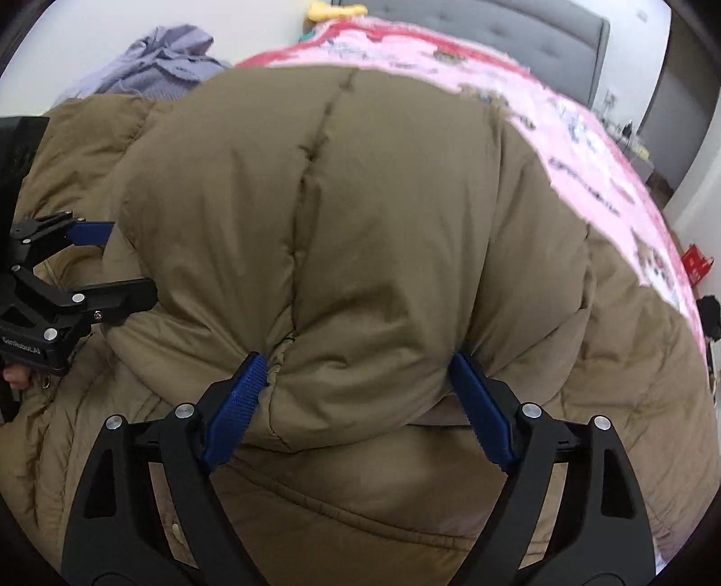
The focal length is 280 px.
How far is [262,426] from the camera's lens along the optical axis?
0.100m

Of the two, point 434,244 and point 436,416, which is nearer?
point 434,244

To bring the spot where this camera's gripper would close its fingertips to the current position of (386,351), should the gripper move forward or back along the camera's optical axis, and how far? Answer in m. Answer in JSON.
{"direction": "back", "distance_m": 0.028}

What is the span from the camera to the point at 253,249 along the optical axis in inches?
4.32

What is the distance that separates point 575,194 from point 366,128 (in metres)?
0.392

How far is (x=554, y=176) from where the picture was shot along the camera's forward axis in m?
0.328

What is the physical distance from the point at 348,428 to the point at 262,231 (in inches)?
3.32

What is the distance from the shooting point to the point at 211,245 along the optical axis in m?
0.110

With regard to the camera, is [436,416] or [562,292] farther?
[436,416]

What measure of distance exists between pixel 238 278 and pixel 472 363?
0.332ft

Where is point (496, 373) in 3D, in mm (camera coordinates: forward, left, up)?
(104, -57, -34)

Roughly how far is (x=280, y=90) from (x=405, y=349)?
0.137 meters

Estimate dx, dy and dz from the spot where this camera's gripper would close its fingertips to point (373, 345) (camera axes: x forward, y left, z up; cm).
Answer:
(-2.9, -0.4, 1.7)

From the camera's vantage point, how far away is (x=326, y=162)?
9.9 cm

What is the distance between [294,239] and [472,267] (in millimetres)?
70

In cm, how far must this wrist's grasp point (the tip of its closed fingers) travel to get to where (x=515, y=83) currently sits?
106.6

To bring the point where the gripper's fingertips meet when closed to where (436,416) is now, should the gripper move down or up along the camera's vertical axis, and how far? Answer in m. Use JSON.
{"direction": "down", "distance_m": 0.022}

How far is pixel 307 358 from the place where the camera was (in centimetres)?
10.6

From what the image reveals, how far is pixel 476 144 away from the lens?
0.102 m

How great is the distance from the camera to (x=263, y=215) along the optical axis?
0.348 feet

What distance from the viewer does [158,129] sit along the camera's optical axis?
113mm

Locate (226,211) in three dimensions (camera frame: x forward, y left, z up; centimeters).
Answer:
(10.8, 5.8, 3.5)

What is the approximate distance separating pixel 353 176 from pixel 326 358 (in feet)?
0.227

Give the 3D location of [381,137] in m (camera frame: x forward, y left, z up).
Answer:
(0.099, -0.008, 0.061)
